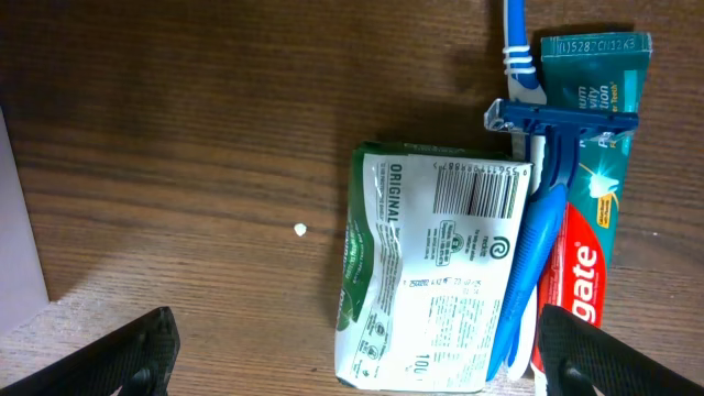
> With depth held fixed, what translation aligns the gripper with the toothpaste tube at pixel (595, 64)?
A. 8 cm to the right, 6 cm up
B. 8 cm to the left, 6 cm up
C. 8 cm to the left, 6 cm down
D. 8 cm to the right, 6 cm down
A
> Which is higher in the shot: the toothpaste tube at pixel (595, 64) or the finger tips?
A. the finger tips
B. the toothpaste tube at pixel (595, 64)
B
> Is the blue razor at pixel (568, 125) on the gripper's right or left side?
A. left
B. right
B
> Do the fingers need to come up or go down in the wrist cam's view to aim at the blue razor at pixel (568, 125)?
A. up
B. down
A
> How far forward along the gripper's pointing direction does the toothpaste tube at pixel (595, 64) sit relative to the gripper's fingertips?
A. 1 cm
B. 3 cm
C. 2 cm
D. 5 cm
D
